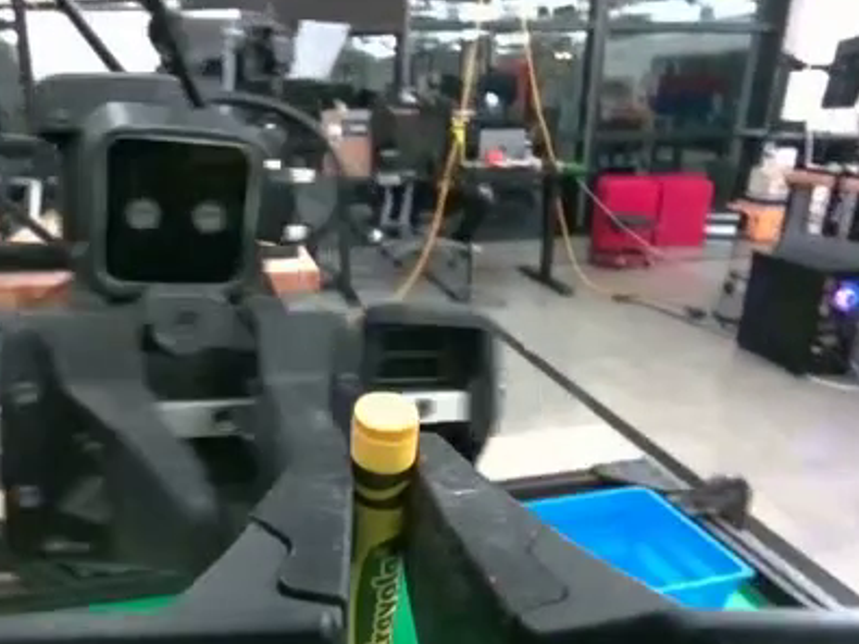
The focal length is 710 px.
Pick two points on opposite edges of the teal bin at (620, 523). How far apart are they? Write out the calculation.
Actual size ≈ 12.4 cm
Opposite edges: (574, 495), (738, 589)
Size in the image = √((738 − 574)² + (589 − 495)²) = 189 px
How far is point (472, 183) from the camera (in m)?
4.245
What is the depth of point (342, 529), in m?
0.074
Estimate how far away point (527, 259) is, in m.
4.919
